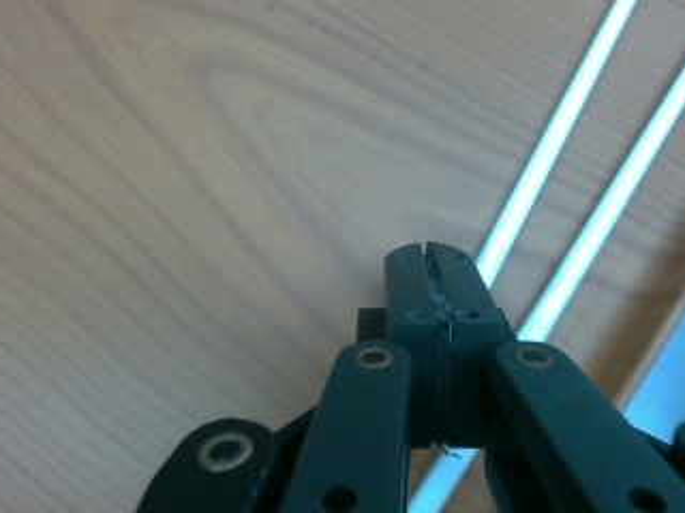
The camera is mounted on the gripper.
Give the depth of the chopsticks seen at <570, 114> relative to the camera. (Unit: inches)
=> 4.6 inches
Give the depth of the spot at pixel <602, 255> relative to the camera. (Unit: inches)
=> 4.4 inches
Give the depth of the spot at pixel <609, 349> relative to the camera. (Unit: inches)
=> 4.2 inches
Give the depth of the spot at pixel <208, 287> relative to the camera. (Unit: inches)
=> 4.8 inches
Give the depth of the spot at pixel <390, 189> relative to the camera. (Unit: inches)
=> 4.8 inches
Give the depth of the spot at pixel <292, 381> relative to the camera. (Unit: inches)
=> 4.6 inches
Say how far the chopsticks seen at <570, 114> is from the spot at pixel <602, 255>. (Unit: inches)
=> 1.5 inches
